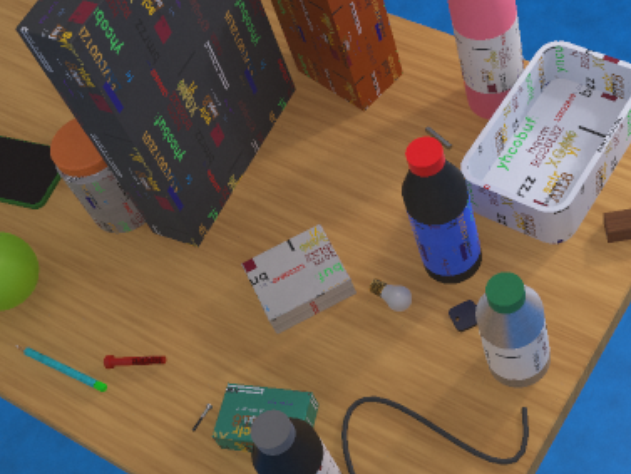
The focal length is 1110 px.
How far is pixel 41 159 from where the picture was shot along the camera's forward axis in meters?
1.183

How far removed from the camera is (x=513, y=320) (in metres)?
0.845

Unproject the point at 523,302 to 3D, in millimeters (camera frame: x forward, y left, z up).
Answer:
(839, -159, -50)

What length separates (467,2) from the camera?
961 millimetres

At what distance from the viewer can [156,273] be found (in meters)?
1.078

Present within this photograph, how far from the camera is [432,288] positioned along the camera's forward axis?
3.263 ft

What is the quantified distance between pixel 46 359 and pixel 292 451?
325 mm

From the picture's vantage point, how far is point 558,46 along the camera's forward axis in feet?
3.432

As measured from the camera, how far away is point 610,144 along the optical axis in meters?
0.976

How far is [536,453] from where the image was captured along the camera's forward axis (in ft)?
2.916

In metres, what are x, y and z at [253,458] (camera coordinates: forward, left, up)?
(0.841, 0.046, -0.166)

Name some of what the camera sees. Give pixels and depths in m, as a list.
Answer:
- bulb (392, 295): 0.975 m
- bottle (441, 213): 0.900 m

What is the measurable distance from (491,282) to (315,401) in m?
0.200
